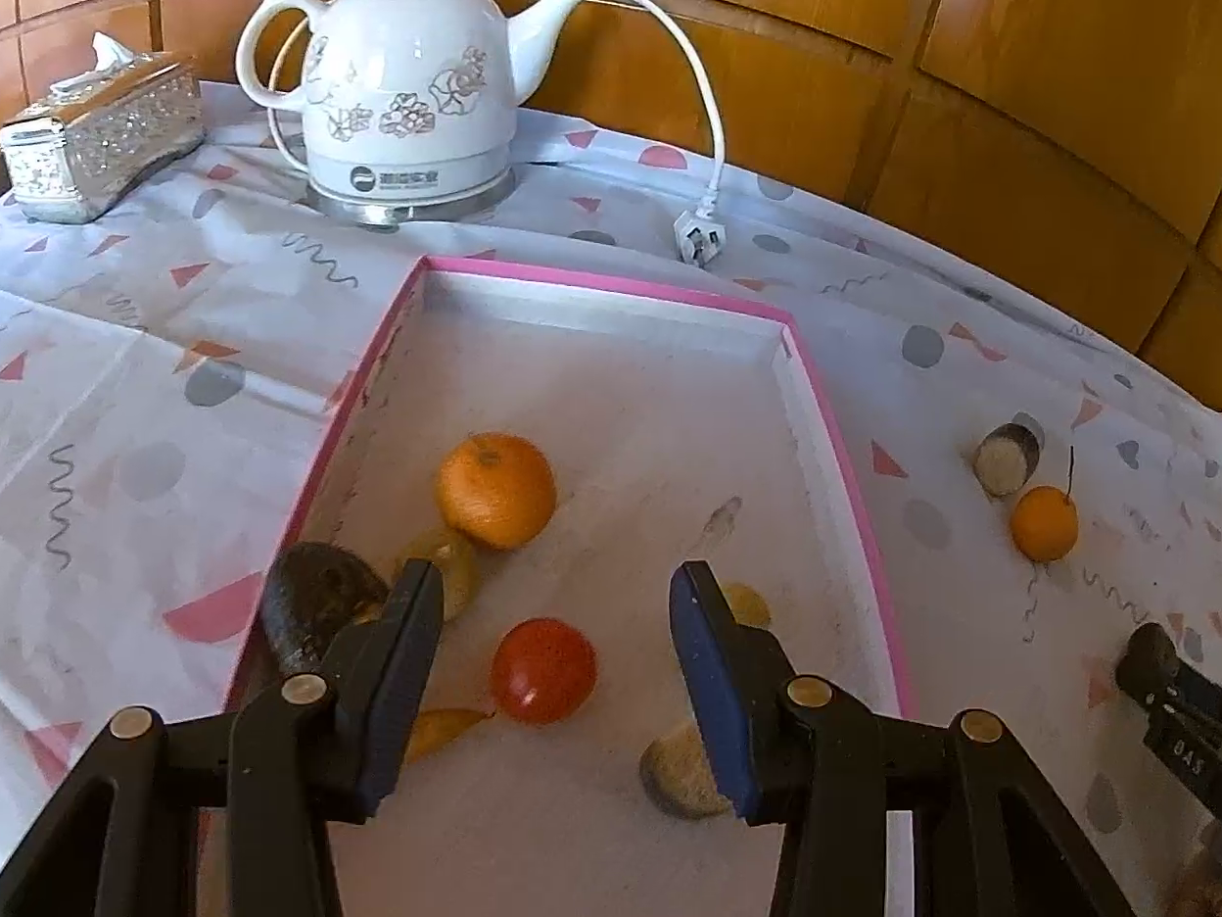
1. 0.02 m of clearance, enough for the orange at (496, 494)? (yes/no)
No
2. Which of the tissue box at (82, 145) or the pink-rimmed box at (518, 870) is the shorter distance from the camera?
The closer one is the pink-rimmed box.
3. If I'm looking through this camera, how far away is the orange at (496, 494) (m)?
It's roughly 0.180 m from the lens.
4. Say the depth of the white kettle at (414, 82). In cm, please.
Depth: 30.4 cm.
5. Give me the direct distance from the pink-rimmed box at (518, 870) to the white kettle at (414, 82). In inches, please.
roughly 14.4 in
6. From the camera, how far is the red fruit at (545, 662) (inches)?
About 5.9 in.
